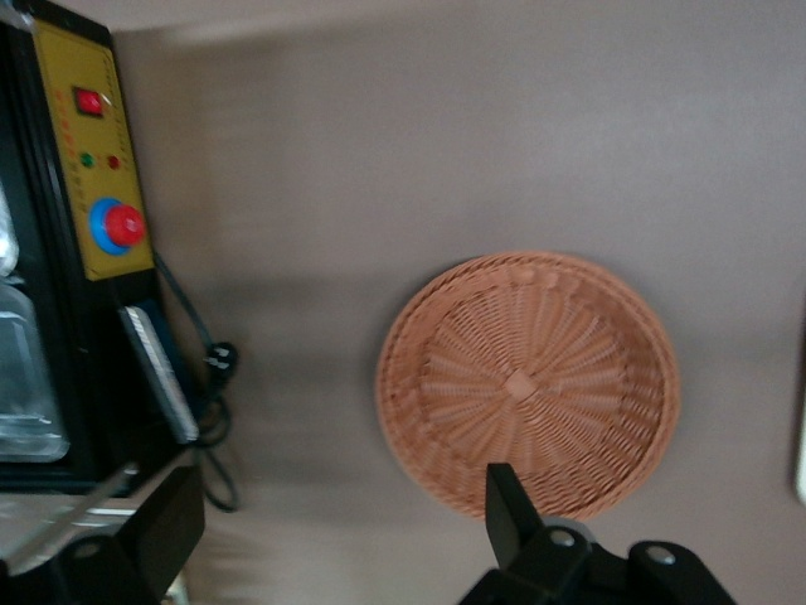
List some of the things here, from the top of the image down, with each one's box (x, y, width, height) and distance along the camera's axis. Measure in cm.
- black yellow control box: [31, 16, 121, 264], 46.3 cm
- clear plastic container: [0, 183, 19, 94], 44.2 cm
- round wicker basket: [377, 252, 302, 267], 51.2 cm
- clear plastic container: [0, 285, 69, 178], 50.9 cm

